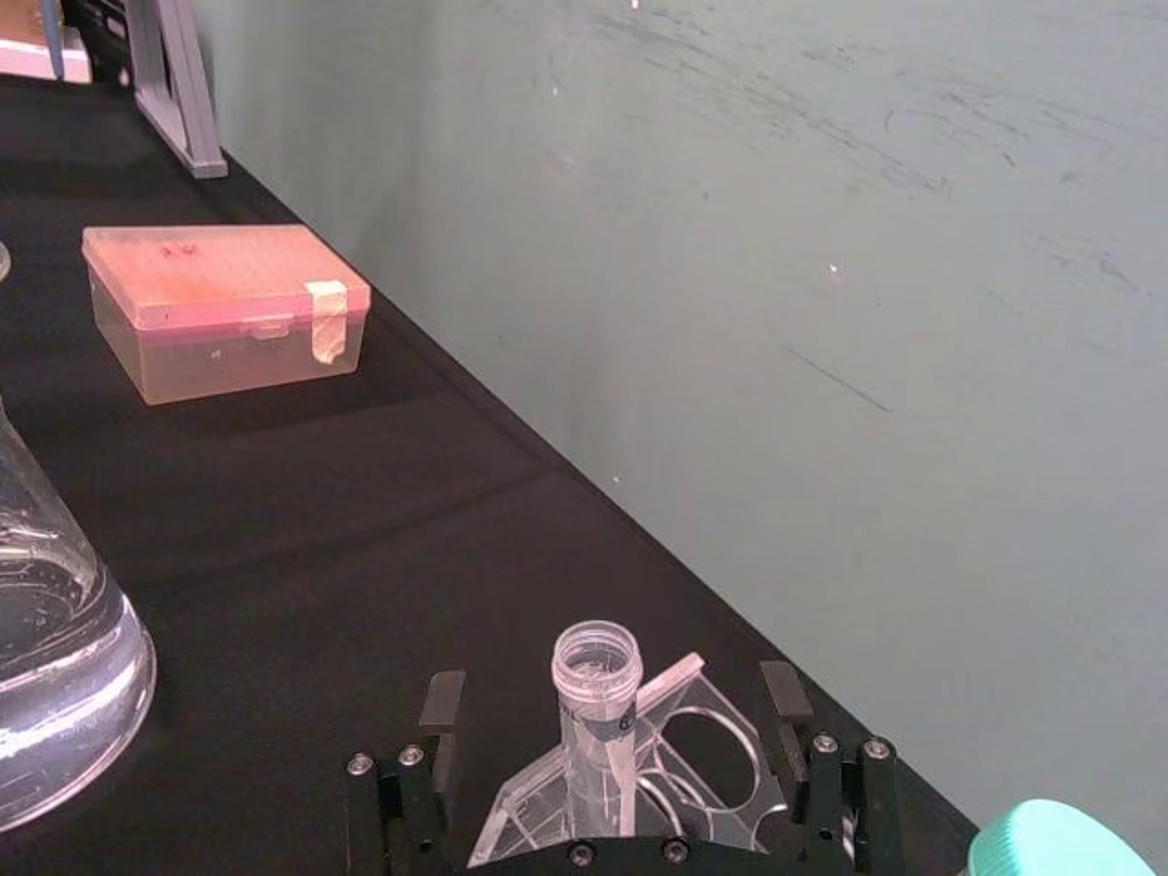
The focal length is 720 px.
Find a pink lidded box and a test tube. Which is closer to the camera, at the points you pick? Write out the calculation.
Pink lidded box: pixel (221, 309), depth ≈ 33.8 cm
Test tube: pixel (599, 701), depth ≈ 14.2 cm
Comparison: 14.2 < 33.8
Closer: test tube
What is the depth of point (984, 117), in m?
0.53
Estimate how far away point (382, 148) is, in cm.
104.9
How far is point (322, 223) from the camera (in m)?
1.23
